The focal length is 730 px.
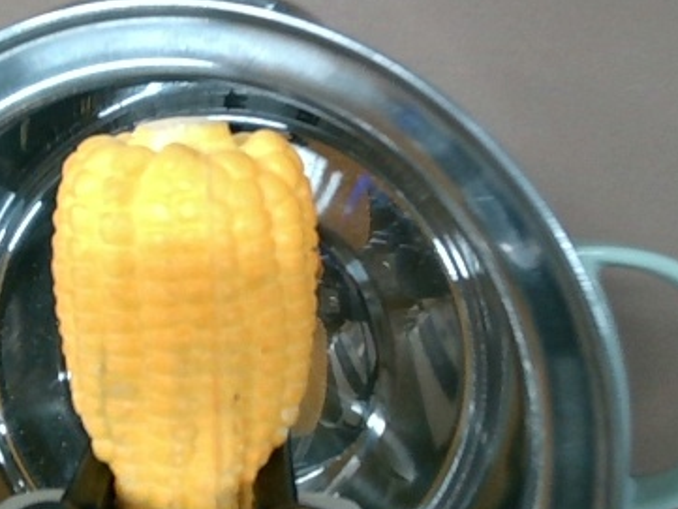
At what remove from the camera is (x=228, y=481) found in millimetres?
131

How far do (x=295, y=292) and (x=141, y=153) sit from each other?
3.7 centimetres

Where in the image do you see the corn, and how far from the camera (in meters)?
(184,310), 0.121 meters

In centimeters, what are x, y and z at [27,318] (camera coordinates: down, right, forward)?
(2.4, -11.3, 25.5)

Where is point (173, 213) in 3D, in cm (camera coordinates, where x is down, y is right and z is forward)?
(-0.7, -2.8, 11.9)

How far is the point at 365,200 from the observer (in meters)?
0.243

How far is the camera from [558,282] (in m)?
0.185

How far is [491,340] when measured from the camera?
0.214 meters

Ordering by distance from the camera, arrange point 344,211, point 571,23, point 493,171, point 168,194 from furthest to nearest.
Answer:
point 571,23
point 344,211
point 493,171
point 168,194

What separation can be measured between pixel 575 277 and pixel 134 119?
0.443ft

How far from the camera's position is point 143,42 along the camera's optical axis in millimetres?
188

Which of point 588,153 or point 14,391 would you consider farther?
point 588,153

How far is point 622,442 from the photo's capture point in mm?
190

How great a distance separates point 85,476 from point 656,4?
0.284 m

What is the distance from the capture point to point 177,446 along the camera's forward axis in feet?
0.419

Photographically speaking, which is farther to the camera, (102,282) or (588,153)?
(588,153)

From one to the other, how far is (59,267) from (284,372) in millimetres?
45

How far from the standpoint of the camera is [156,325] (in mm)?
121
